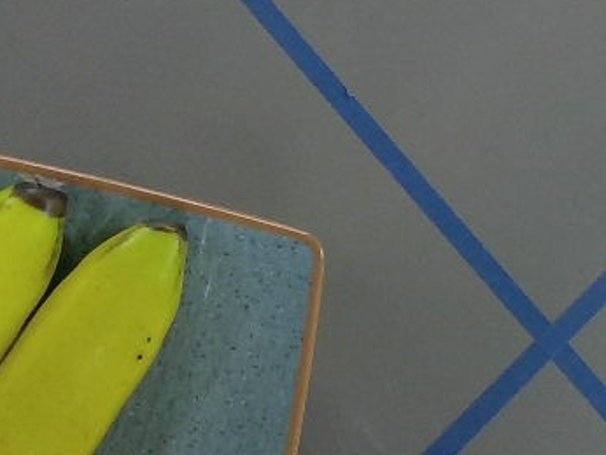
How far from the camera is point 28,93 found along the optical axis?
0.323 m

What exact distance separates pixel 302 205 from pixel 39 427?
0.132 m

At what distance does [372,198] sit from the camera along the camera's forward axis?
33.2 centimetres

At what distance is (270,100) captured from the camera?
333 mm

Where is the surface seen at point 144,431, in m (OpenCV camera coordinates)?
(-0.052, 0.067, 0.274)

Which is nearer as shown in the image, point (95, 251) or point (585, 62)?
point (95, 251)

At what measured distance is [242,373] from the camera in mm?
267

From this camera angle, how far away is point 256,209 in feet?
1.070

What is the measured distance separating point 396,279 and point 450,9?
0.121m

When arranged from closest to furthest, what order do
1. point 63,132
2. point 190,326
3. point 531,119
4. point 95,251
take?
point 95,251 → point 190,326 → point 63,132 → point 531,119

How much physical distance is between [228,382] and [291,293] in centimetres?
3.6

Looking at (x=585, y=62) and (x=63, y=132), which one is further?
(x=585, y=62)

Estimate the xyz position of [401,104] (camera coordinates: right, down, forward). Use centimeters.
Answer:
(4.2, -5.2, 34.0)

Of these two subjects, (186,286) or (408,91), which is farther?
(408,91)

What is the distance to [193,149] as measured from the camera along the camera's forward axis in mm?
327

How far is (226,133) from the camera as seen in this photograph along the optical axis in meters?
0.329

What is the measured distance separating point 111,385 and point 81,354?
1.3cm

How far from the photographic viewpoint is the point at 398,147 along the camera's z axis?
1.105 feet

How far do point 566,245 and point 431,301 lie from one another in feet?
0.212

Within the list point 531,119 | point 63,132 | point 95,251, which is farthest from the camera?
point 531,119

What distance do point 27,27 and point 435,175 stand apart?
6.79 inches

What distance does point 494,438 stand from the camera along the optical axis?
1.060 ft

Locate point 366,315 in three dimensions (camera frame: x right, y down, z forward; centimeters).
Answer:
(2.6, 3.5, 32.5)
